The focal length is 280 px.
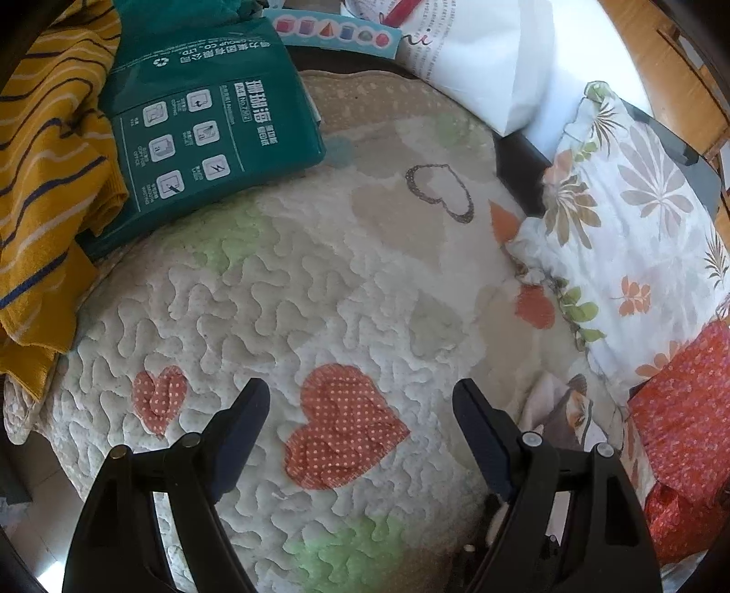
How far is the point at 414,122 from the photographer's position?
366 millimetres

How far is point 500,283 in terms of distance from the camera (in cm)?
32.2

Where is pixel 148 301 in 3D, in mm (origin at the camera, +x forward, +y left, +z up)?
(155, 149, 3)

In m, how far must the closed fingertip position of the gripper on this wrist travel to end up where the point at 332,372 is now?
0.074

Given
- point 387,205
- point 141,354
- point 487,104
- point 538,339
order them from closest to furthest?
point 141,354 → point 387,205 → point 538,339 → point 487,104

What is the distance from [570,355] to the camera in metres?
0.337

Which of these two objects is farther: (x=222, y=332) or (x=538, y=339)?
(x=538, y=339)

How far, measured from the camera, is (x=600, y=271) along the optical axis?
1.025 feet

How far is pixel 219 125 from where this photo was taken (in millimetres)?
176

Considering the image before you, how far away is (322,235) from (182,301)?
0.420 feet

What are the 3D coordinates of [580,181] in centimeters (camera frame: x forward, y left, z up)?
(31.6, -35.2, 20.1)

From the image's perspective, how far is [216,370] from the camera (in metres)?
0.164

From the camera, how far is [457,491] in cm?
20.1

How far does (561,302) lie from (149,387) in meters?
0.511

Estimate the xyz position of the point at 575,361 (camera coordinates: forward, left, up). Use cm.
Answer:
(33.6, -33.1, -8.7)

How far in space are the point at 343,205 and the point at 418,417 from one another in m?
0.204

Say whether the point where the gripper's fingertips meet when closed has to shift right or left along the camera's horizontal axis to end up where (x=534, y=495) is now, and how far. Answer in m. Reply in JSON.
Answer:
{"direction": "right", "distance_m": 0.043}

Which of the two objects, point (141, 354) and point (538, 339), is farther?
point (538, 339)

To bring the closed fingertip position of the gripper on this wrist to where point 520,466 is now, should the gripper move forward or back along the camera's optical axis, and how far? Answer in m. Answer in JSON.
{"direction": "back", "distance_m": 0.069}

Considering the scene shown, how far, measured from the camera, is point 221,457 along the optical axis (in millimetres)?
66

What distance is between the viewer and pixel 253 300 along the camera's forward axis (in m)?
0.192

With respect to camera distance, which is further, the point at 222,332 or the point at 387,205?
the point at 387,205

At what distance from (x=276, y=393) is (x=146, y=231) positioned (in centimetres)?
16.4

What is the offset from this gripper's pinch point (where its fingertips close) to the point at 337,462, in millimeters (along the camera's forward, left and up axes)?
(42, 16, -74)

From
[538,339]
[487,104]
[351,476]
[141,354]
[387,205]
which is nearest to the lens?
[141,354]

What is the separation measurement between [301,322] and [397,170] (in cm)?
23.3

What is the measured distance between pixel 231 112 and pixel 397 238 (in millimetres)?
201
